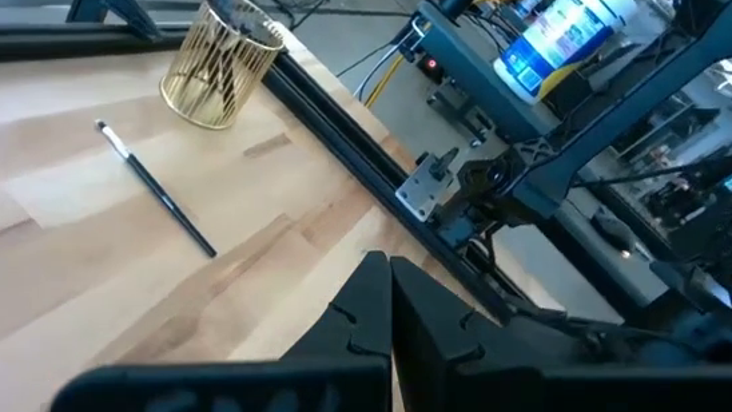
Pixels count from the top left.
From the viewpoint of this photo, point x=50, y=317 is two hundred twenty-seven millimetres away.
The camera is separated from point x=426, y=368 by seventy-one millimetres.
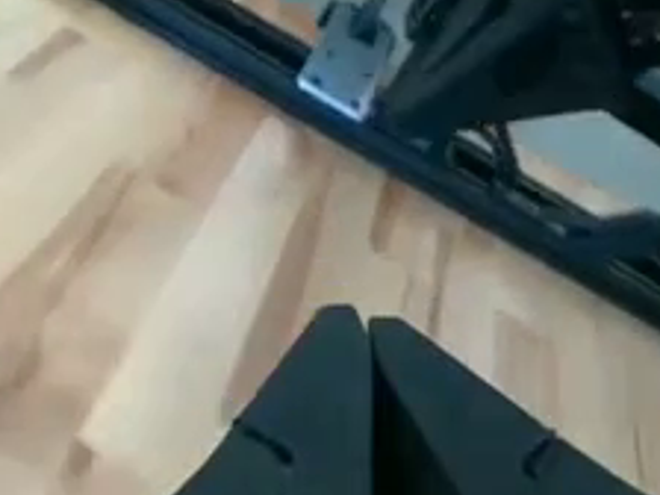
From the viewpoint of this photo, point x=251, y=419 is seventy-eight millimetres away.
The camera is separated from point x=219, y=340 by four hundred twenty-three millimetres.
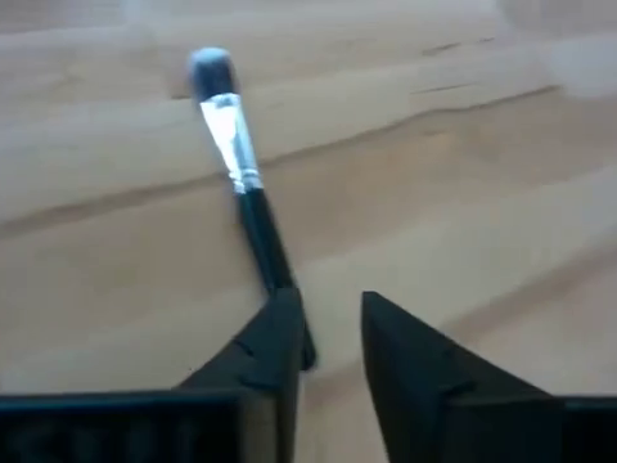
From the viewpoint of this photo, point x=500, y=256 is two hundred four millimetres away.
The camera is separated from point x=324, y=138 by one hundred ninety-four millimetres.
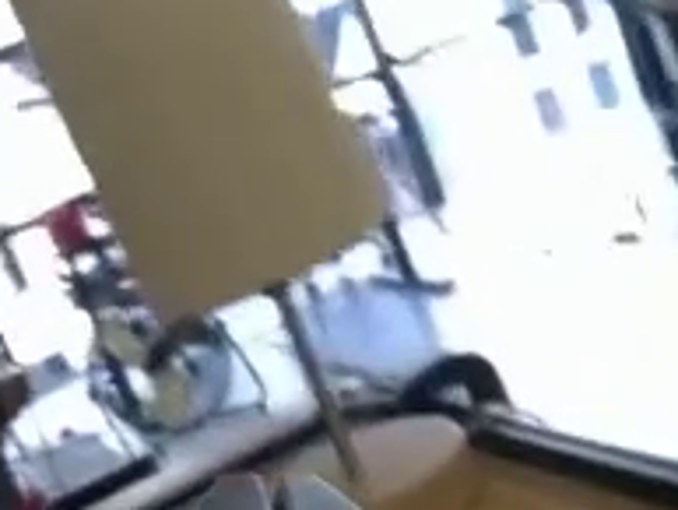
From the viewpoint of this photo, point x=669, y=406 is two thousand nine hundred forty millimetres away.
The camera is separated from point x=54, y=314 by four thousand five hundred ninety-six millimetres.
